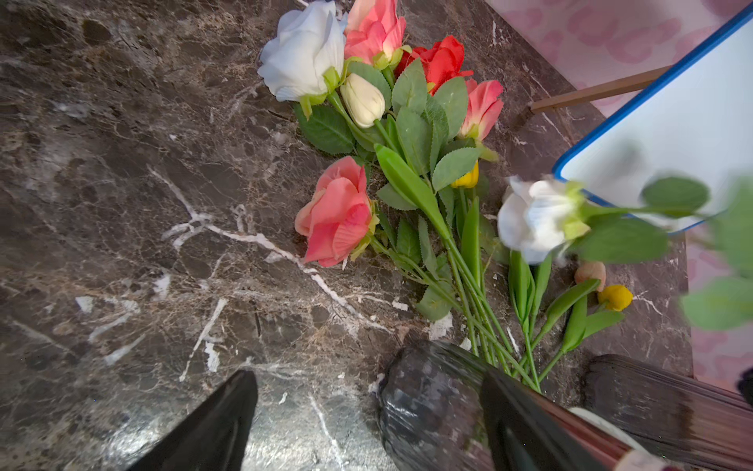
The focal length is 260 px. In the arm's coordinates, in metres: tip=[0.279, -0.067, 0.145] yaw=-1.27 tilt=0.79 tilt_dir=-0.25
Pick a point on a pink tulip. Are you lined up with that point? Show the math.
Pink tulip: pixel (484, 103)
Spot straight below the gripper: (290, 331)
Offset right in the image ≈ 0.171 m
Offset up in the image ≈ 0.203 m
Image right, in the arm's axes = (cos(yaw), sin(yaw)) = (cos(-1.27), sin(-1.27)) = (0.296, -0.955)
Image up, in the arm's axes = (-sin(yaw), cos(yaw)) = (0.955, 0.296)
Move = offset right · image right + offset up · image up = 0.171 · (0.296, -0.955) + 0.203 · (0.955, 0.296) = (0.244, -0.103) m
Target = tip + move = (0.279, -0.067) + (0.244, -0.103) = (0.523, -0.170) m
Distance to move = √(0.244² + (-0.103)²) = 0.265 m
Lined up (within 0.02 m)? 0.265 ≥ 0.02, so no
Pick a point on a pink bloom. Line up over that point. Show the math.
Pink bloom: pixel (333, 219)
Spot straight below the gripper: (290, 331)
Offset right in the image ≈ 0.017 m
Offset up in the image ≈ 0.078 m
Image right, in the arm's axes = (cos(yaw), sin(yaw)) = (cos(-1.27), sin(-1.27)) = (0.296, -0.955)
Image up, in the arm's axes = (-sin(yaw), cos(yaw)) = (0.955, 0.296)
Move = offset right · image right + offset up · image up = 0.017 · (0.296, -0.955) + 0.078 · (0.955, 0.296) = (0.080, 0.007) m
Target = tip + move = (0.279, -0.067) + (0.080, 0.007) = (0.359, -0.060) m
Distance to move = √(0.080² + 0.007²) = 0.080 m
Lined up before moving (within 0.02 m)? 0.080 ≥ 0.02, so no
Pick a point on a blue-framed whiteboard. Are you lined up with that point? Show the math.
Blue-framed whiteboard: pixel (681, 130)
Spot straight below the gripper: (290, 331)
Offset right in the image ≈ 0.249 m
Offset up in the image ≈ 0.141 m
Image right, in the arm's axes = (cos(yaw), sin(yaw)) = (cos(-1.27), sin(-1.27)) = (0.296, -0.955)
Image up, in the arm's axes = (-sin(yaw), cos(yaw)) = (0.955, 0.296)
Move = offset right · image right + offset up · image up = 0.249 · (0.296, -0.955) + 0.141 · (0.955, 0.296) = (0.208, -0.196) m
Target = tip + move = (0.279, -0.067) + (0.208, -0.196) = (0.487, -0.263) m
Distance to move = √(0.208² + (-0.196)²) = 0.286 m
Lined up (within 0.02 m)? 0.286 ≥ 0.02, so no
